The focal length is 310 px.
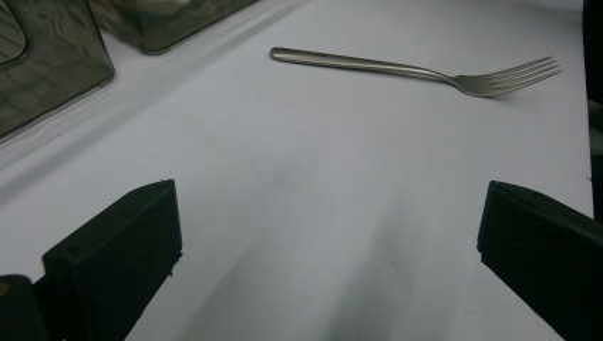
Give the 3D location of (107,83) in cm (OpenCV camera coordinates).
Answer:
(-11.1, -5.0, 17.5)

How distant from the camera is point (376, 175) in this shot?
162mm

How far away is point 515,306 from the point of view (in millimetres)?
129

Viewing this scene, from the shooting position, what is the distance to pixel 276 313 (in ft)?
0.378

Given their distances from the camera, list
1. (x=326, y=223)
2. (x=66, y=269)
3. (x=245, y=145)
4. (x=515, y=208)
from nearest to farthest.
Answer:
(x=66, y=269), (x=515, y=208), (x=326, y=223), (x=245, y=145)

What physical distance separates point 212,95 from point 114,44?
0.261ft

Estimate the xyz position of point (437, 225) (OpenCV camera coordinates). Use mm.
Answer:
(65, 26, 148)

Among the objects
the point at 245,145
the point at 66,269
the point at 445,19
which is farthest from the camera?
the point at 445,19

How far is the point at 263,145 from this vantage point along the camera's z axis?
0.164 meters

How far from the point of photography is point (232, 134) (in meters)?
0.166

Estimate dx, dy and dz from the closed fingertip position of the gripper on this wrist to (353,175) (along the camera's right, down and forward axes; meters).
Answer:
(0.017, -0.005, 0.046)

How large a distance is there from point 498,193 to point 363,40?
0.651 feet

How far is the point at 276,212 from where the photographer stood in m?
0.141

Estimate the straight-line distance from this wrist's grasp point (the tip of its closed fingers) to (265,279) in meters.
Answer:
0.044

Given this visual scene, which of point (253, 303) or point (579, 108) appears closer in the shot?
point (253, 303)

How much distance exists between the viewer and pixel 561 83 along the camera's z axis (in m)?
0.244

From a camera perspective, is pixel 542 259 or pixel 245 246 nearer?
pixel 542 259

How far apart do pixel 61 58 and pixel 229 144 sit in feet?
0.290

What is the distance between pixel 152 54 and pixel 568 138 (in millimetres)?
277

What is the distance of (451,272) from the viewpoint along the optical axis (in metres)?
0.135

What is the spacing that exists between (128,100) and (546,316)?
19.6 cm

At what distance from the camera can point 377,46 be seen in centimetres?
24.1

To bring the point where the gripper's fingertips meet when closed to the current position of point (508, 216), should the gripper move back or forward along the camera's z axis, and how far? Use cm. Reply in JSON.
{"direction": "back", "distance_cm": 3.8}

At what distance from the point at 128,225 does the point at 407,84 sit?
0.657 feet

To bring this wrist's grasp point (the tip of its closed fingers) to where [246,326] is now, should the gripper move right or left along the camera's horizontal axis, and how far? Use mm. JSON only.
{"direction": "left", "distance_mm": 29}

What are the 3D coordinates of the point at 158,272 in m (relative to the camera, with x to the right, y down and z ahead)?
(-0.034, 0.024, 0.074)

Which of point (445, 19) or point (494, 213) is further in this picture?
point (445, 19)
